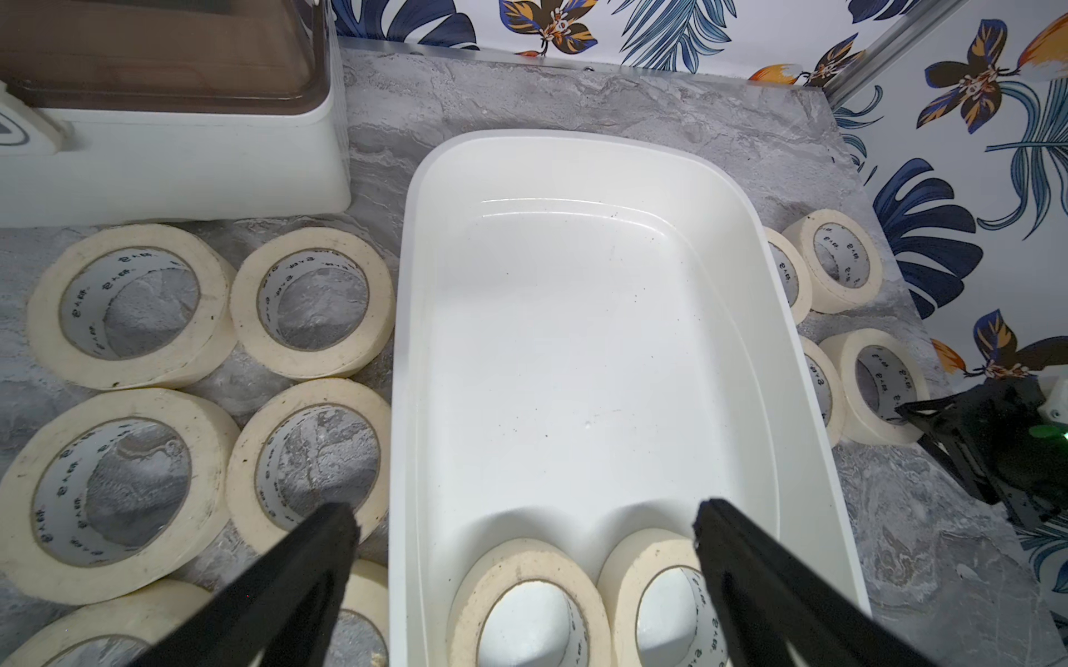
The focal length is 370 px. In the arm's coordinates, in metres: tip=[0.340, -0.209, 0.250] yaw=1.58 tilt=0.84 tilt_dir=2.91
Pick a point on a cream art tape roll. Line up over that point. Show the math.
Cream art tape roll: at (131, 251)
Going straight down, the gripper lands at: (454, 477)
Gap right in the image ≈ -0.249 m
Gap up in the image ≈ 0.150 m
Image right, in the arm's axes = (cos(yaw), sin(yaw)) = (cos(1.58), sin(1.58)) = (-0.009, 1.000)
Image up, in the arm's axes = (-sin(yaw), cos(yaw)) = (-1.000, -0.009)
Move = gap right * image right + gap up * image up = -0.249 * (-0.009, 1.000) + 0.150 * (-1.000, -0.009) = (-0.148, -0.250) m
Goal = tip + move = (0.340, -0.209) + (-0.148, -0.250) = (0.192, -0.459) m
Length of the move = sqrt((-0.148)^2 + (-0.250)^2) = 0.291 m
Lined up before the move (within 0.02 m)? 0.291 >= 0.02, so no
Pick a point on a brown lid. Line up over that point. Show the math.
Brown lid: at (206, 56)
Going straight down, the gripper lands at: (454, 477)
Gap right in the image ≈ -0.157 m
Gap up in the image ≈ 0.205 m
Image right, in the arm's axes = (cos(yaw), sin(yaw)) = (cos(1.58), sin(1.58)) = (-0.009, 1.000)
Image up, in the arm's axes = (-sin(yaw), cos(yaw)) = (-1.000, -0.009)
Move = gap right * image right + gap up * image up = -0.157 * (-0.009, 1.000) + 0.205 * (-1.000, -0.009) = (-0.204, -0.159) m
Goal = tip + move = (0.340, -0.209) + (-0.204, -0.159) = (0.136, -0.368) m
Length of the move = sqrt((-0.204)^2 + (-0.159)^2) = 0.259 m
Lined up before the move (within 0.02 m)? 0.259 >= 0.02, so no
